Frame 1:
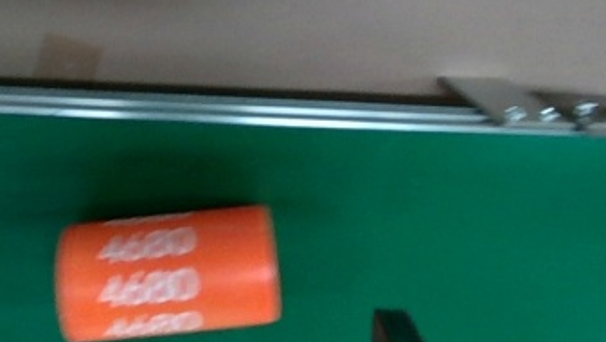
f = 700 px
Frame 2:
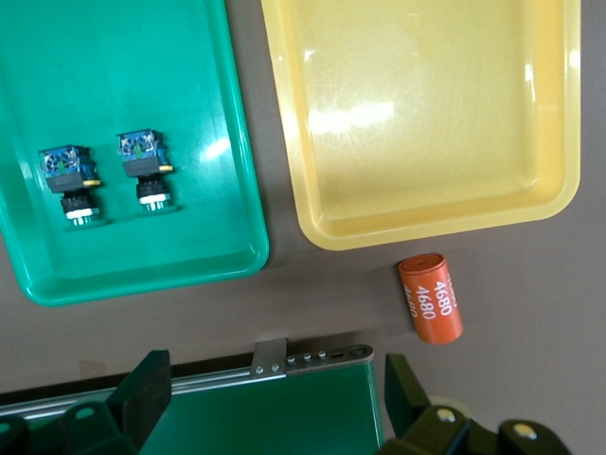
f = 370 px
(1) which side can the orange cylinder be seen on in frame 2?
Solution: Right.
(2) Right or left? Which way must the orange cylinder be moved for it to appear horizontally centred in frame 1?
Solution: Right.
